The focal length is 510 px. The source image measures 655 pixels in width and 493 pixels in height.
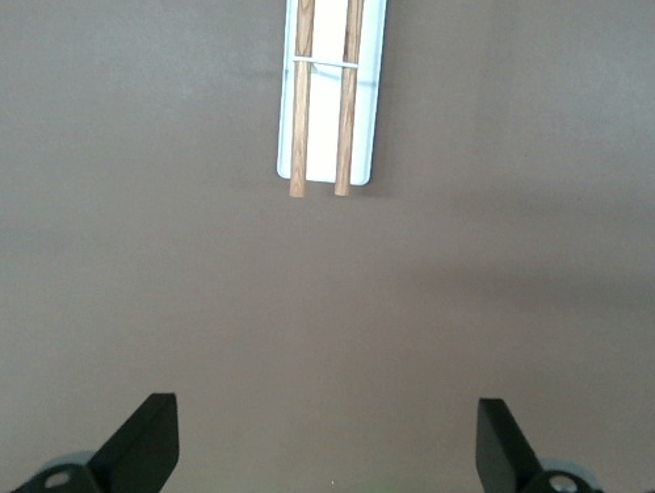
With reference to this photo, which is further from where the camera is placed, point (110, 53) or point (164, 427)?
point (110, 53)

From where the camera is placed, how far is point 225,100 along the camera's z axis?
0.578 metres

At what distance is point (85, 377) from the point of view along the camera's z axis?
67.7 centimetres

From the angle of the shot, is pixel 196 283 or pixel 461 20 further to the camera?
pixel 196 283

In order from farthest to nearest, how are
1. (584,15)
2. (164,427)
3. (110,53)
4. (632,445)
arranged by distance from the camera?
(632,445)
(110,53)
(584,15)
(164,427)

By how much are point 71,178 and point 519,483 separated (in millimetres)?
624

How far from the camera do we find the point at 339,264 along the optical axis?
0.611 m

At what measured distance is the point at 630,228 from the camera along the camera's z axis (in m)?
0.567

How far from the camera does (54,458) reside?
70.9 cm

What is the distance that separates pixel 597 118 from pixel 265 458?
1.918ft

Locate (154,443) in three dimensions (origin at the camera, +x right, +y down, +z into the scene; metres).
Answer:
(-0.046, 0.053, 0.140)

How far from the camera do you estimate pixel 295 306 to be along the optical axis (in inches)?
24.73

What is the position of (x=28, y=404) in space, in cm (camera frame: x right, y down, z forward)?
(-39.1, 20.6, 69.3)

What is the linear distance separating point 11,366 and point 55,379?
59mm

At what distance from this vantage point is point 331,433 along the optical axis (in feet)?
2.179

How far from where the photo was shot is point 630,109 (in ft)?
1.762

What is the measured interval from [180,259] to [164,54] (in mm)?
236

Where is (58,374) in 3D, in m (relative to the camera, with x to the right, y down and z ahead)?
(-0.345, 0.164, 0.679)

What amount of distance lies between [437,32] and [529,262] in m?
0.283

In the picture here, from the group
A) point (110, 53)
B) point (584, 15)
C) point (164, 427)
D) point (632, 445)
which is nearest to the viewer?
point (164, 427)

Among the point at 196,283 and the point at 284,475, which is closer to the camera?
the point at 196,283

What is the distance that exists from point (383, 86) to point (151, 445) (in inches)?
19.34

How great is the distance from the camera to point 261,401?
2.173ft
